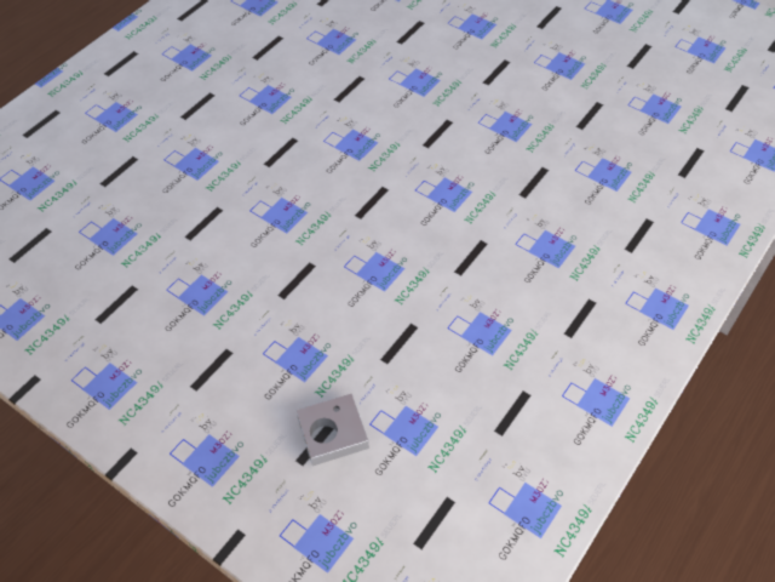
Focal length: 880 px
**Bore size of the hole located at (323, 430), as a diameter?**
approximately 0.033 m

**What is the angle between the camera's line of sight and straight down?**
approximately 35°

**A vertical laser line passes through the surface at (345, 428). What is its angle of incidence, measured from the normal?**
approximately 0°

